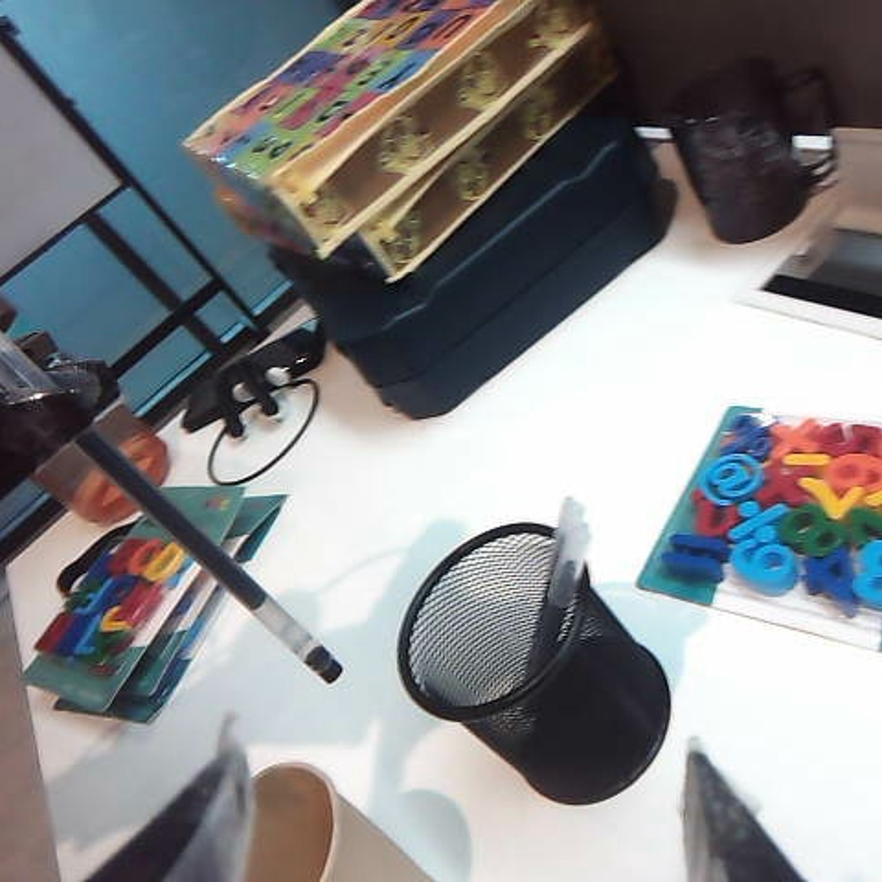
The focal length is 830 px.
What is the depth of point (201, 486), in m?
0.681
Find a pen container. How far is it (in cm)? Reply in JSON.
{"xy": [559, 693], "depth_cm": 32.3}
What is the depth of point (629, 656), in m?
0.368
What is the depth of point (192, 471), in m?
0.778
